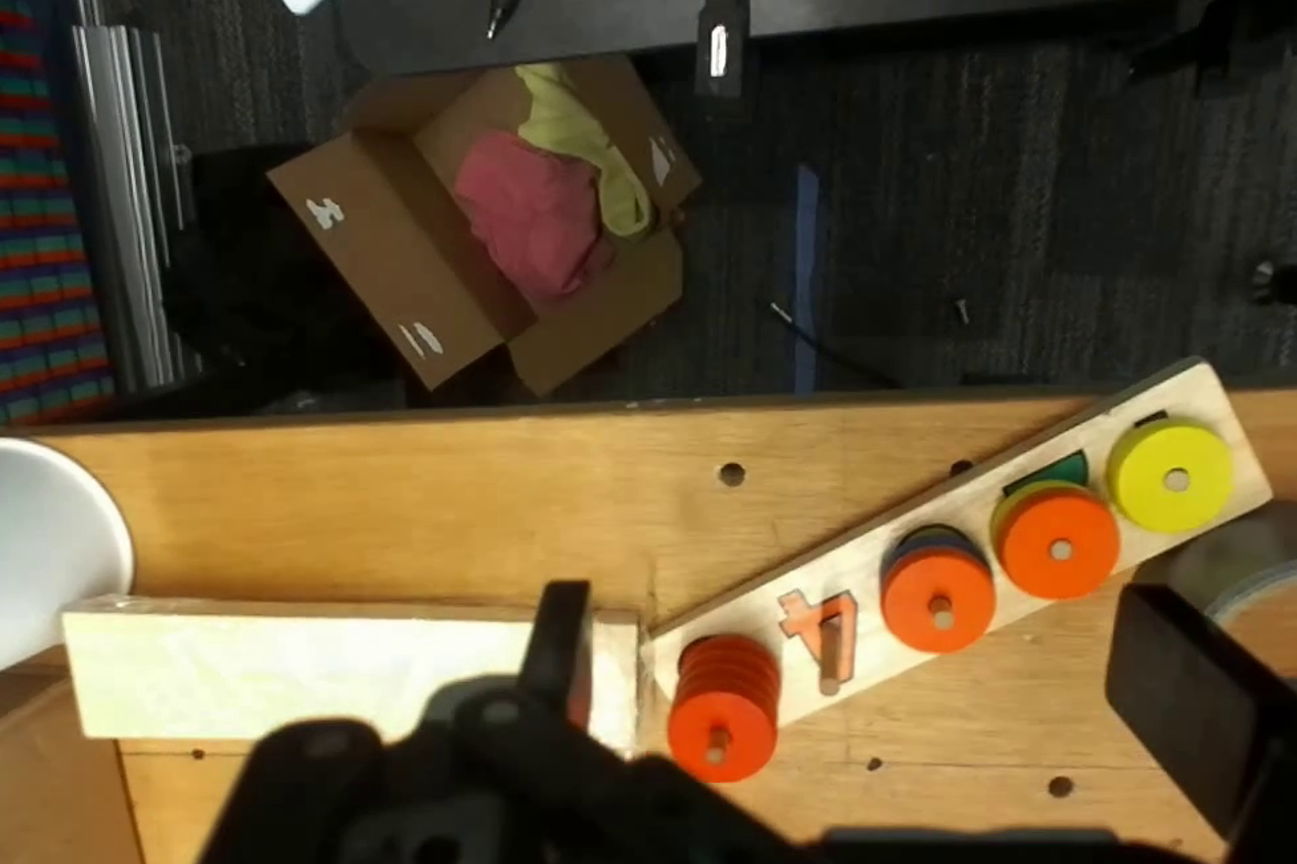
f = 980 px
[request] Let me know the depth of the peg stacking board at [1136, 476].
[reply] 30.4 cm
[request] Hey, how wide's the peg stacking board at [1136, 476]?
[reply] 5.0 cm
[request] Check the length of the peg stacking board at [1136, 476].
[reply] 20.4 cm
